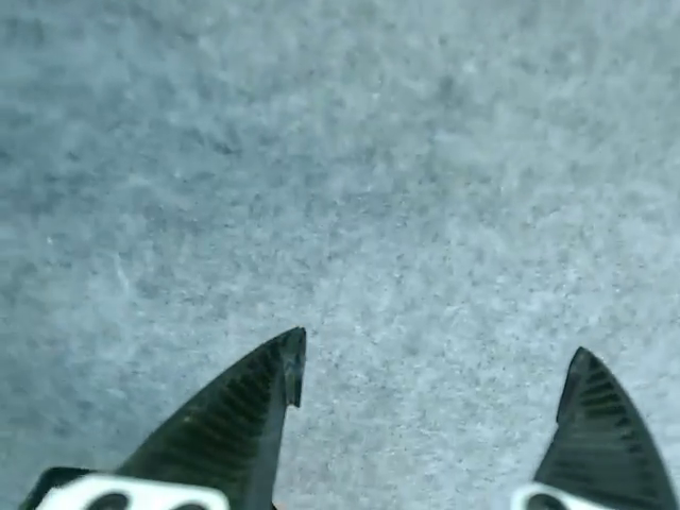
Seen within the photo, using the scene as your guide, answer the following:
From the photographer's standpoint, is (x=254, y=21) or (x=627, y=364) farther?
(x=627, y=364)

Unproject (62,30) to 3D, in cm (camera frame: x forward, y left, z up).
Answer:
(12.8, 7.8, 6.0)

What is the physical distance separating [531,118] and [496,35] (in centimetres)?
2.6

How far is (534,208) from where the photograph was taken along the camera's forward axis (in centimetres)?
15.4

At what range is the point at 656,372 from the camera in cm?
17.5

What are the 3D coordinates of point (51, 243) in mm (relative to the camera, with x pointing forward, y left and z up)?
(142, 89, 3)

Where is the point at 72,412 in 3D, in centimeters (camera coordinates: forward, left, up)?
(15.6, 9.1, -5.1)

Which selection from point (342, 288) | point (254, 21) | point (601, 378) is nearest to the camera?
point (601, 378)

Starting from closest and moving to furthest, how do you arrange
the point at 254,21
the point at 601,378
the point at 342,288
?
the point at 601,378
the point at 254,21
the point at 342,288

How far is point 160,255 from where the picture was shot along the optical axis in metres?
0.146

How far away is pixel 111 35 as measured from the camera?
0.129 metres

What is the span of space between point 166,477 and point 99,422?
4.00 inches

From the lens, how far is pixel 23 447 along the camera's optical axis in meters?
0.158

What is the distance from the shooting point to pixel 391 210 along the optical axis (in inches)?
5.86

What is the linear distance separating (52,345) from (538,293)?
0.157 meters

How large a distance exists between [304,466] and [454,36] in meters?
0.148

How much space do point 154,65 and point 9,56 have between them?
39 millimetres

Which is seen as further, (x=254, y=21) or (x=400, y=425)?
(x=400, y=425)

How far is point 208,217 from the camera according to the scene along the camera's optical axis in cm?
14.5

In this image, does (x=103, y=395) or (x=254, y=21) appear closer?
(x=254, y=21)

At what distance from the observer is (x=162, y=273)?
148 mm

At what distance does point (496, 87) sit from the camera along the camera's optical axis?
14.2 cm

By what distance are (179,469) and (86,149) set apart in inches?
3.93
